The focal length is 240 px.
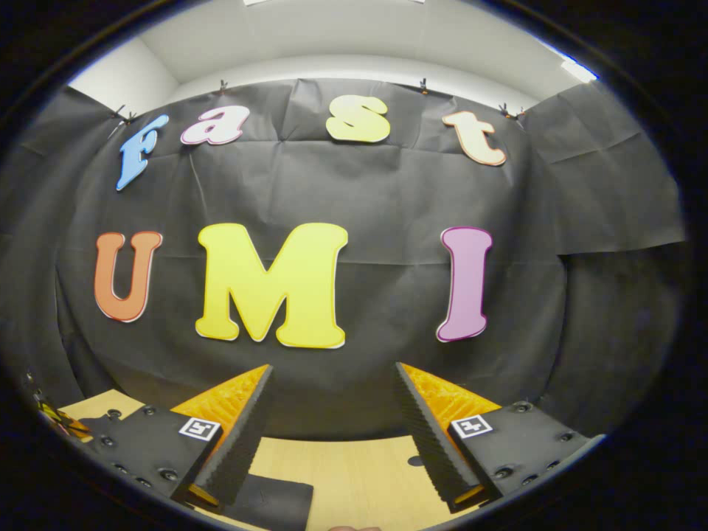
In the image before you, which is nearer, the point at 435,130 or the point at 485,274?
the point at 485,274

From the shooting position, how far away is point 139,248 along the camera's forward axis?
48.2 cm

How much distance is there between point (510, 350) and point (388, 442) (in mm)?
492

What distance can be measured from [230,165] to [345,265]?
0.488 meters

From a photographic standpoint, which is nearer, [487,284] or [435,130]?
[487,284]

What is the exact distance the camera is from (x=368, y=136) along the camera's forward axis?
677 millimetres

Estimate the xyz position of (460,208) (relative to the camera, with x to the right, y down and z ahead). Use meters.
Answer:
(0.320, -0.193, 0.636)

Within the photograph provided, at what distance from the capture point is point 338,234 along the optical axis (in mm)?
570

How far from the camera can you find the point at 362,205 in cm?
60.8

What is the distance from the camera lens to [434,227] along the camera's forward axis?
0.614 meters

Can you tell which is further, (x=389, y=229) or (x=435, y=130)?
(x=435, y=130)

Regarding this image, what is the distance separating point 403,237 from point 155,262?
0.692m

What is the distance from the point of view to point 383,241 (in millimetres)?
592

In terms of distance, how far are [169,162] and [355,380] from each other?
0.972m

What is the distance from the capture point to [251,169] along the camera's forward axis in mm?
590

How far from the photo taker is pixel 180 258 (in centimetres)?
50.8

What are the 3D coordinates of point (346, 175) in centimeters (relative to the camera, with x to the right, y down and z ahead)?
(-1.6, -29.0, 62.9)
